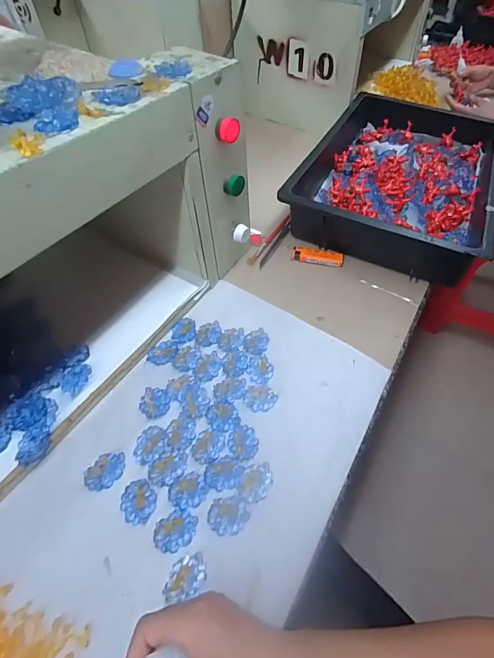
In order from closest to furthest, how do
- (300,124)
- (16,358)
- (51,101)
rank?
(51,101)
(16,358)
(300,124)

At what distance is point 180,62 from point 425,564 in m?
1.164

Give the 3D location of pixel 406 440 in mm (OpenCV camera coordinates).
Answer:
(450, 297, 1072)

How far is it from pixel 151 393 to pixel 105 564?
0.512 feet

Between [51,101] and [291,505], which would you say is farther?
[291,505]

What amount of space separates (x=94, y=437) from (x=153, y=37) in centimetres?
66.3

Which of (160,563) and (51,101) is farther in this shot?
(160,563)

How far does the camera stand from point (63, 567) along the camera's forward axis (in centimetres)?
39.6

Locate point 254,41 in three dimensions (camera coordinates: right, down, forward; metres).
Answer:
(0.016, -0.618, 0.726)

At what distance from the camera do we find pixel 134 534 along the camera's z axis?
40.3 centimetres

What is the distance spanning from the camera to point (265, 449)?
0.433 metres

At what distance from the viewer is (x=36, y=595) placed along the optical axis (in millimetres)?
387

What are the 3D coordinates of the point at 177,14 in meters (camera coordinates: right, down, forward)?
(-0.125, -0.571, 0.622)

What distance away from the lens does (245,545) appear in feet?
1.281

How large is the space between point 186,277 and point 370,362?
0.918ft

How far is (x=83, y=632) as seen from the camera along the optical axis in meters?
0.369

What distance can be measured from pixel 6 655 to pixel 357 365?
1.277 feet

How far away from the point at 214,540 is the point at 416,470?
2.748ft

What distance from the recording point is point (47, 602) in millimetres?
383

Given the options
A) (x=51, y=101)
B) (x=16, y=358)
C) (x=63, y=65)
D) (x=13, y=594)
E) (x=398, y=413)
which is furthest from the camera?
(x=398, y=413)

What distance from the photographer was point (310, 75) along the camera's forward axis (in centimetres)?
72.0

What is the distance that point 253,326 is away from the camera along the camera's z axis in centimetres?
51.9

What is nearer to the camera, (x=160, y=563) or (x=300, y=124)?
(x=160, y=563)
